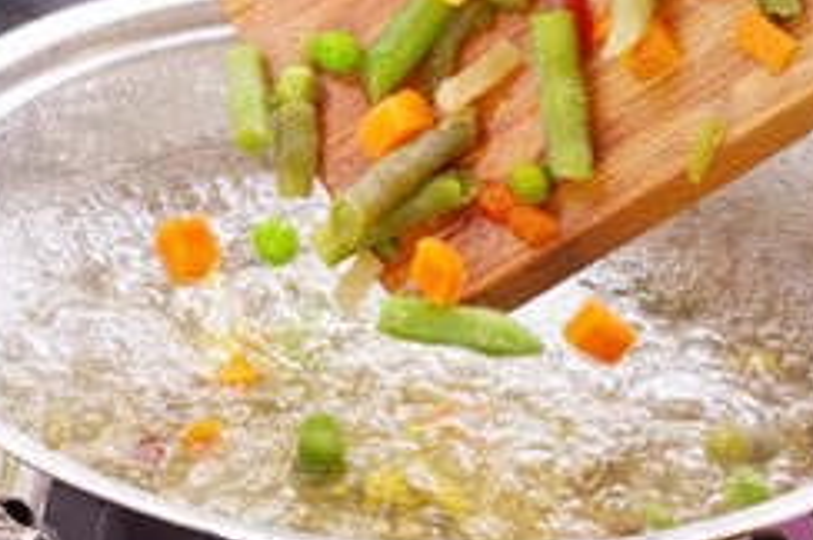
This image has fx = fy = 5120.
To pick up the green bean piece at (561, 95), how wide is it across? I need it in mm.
Approximately 9 mm.
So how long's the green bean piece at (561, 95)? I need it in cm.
Approximately 3 cm.
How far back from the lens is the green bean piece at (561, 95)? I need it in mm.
Approximately 951 mm.
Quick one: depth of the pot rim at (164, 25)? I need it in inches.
Approximately 39 in.
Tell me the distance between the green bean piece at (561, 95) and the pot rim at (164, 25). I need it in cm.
Approximately 9 cm.
